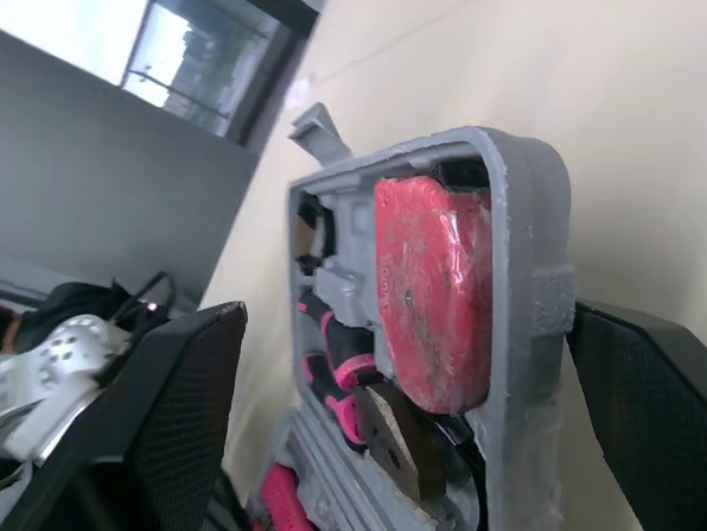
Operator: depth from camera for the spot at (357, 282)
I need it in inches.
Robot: ~7.1 inches
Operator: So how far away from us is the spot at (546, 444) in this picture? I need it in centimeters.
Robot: ~9.0 centimeters
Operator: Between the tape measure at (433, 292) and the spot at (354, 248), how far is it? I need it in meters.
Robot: ~0.096 meters
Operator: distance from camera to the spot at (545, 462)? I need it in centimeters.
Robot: ~9.1 centimeters
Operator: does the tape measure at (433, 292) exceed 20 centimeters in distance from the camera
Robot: no
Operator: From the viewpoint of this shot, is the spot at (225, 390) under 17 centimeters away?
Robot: yes
